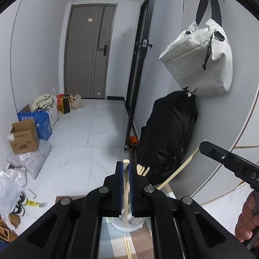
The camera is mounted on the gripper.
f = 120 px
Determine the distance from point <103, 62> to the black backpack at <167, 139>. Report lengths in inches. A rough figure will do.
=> 84 in
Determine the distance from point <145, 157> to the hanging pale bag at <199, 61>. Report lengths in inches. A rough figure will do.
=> 19 in
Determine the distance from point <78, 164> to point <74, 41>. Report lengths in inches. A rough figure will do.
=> 85 in
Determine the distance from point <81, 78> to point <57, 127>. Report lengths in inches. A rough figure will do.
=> 48 in
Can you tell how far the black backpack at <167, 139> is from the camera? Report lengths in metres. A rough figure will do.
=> 0.45 m
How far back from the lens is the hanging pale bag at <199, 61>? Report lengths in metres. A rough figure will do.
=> 0.24 m
